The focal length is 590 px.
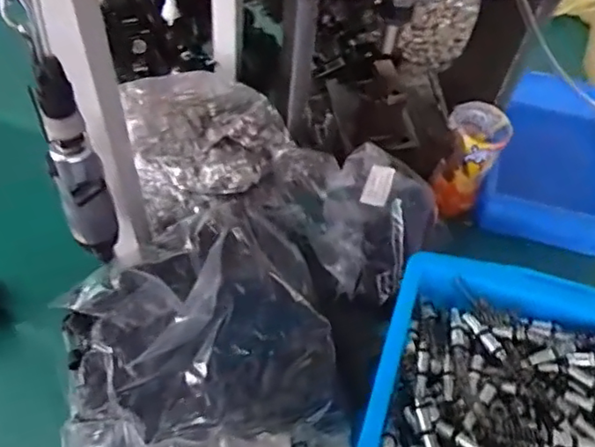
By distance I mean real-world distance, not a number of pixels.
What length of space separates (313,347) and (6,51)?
3.068 ft

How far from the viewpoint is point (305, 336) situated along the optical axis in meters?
0.584

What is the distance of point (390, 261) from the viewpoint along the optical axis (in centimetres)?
63.6

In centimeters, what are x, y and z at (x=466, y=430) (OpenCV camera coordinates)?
(12.8, 15.6, 44.4)

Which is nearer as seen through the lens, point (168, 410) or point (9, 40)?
point (168, 410)

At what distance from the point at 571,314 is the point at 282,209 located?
0.326 metres

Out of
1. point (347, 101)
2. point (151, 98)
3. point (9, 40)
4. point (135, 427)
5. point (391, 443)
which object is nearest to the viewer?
point (391, 443)

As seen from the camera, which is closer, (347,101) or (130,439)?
(130,439)

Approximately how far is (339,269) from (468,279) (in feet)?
0.494

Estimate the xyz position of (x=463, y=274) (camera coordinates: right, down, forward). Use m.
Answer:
(0.148, 0.046, 0.525)

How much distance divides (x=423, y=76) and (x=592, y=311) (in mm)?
453

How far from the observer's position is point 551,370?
1.590 feet

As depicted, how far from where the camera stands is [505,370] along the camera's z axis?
19.10 inches

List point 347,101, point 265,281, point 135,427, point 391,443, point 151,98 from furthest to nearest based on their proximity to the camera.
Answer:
1. point 347,101
2. point 151,98
3. point 265,281
4. point 135,427
5. point 391,443

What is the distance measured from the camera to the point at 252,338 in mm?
558

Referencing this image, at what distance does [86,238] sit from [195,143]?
182 mm

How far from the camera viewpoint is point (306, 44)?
58.8cm

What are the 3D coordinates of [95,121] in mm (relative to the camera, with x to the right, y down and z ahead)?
(-158, -79, 461)

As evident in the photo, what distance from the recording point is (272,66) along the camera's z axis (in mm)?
848

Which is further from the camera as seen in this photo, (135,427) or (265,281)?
(265,281)

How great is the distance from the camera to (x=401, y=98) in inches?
28.17

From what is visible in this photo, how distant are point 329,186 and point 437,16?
0.484 m

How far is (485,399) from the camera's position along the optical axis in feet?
1.494
